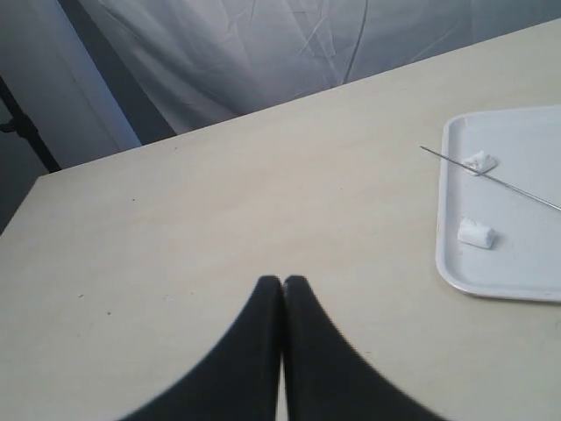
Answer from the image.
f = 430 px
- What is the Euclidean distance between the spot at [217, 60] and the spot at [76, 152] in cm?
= 43.8
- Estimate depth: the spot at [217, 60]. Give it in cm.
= 81.2
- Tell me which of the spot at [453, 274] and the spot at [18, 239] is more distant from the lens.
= spot at [18, 239]
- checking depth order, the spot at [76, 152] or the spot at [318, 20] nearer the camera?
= spot at [318, 20]
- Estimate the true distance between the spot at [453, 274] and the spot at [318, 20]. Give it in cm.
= 54.6
